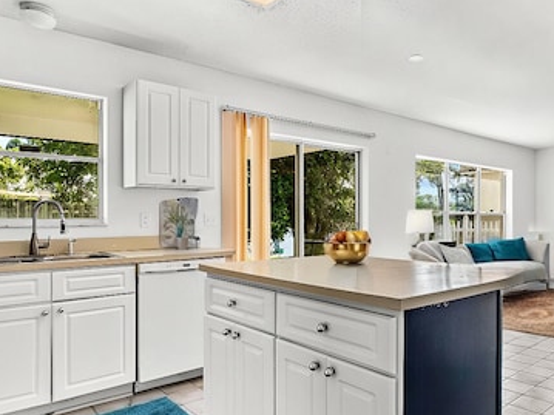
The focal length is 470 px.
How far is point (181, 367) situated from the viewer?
3.52 meters

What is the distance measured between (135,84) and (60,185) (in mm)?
903

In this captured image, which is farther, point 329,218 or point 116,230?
point 329,218

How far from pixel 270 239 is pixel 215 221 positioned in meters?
0.65

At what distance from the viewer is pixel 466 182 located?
719 cm

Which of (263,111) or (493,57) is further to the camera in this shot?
(263,111)

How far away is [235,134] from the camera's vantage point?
171 inches

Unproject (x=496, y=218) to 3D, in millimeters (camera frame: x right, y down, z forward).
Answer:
(3806, 187, 7717)

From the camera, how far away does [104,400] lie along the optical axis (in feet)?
10.8

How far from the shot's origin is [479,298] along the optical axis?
170cm

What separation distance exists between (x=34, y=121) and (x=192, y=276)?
1534 mm

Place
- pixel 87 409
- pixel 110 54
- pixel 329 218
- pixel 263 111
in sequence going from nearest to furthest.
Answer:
pixel 87 409 < pixel 110 54 < pixel 263 111 < pixel 329 218

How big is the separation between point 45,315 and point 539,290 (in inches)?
255

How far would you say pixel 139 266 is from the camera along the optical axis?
334cm

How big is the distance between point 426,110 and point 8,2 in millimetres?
4040

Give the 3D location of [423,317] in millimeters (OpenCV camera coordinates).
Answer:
(480, 357, 1491)

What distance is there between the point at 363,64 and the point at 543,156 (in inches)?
234

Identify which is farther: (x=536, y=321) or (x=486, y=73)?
(x=536, y=321)

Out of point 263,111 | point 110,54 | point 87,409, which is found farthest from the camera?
point 263,111

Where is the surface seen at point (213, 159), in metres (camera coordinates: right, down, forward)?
(-0.48, -0.39, 3.97)

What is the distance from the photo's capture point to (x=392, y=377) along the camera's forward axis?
1448 millimetres

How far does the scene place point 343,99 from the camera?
5.07 metres

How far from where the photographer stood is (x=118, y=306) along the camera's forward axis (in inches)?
128
